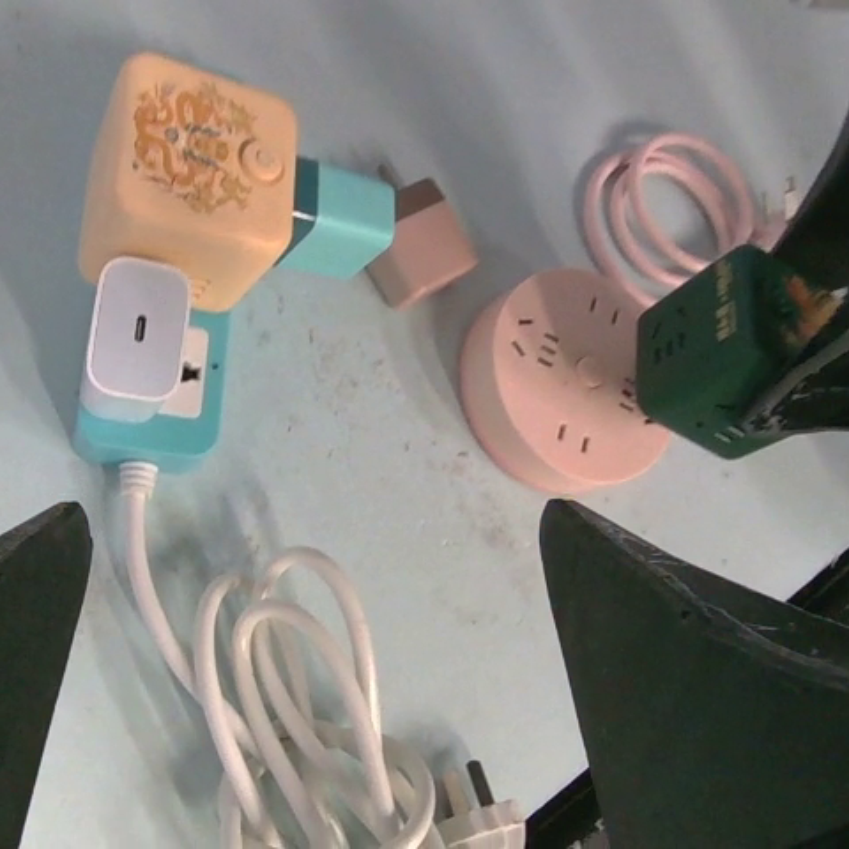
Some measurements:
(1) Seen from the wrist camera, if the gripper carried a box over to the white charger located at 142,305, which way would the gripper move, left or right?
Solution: left
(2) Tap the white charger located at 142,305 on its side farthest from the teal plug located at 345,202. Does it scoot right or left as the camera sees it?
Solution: right
